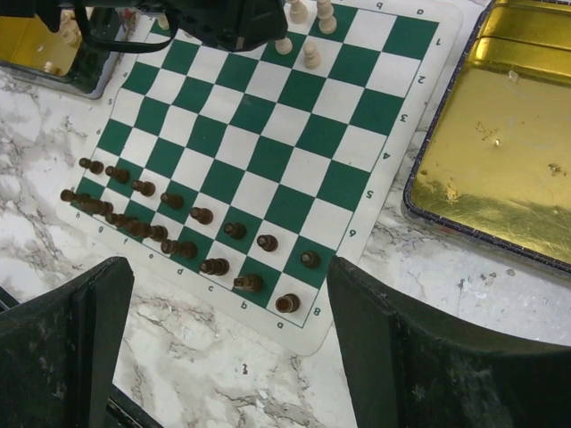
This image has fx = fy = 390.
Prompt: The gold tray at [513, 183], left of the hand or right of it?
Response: Right

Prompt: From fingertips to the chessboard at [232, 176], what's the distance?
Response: 9.5 in

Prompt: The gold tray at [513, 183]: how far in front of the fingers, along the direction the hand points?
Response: 5.1 in

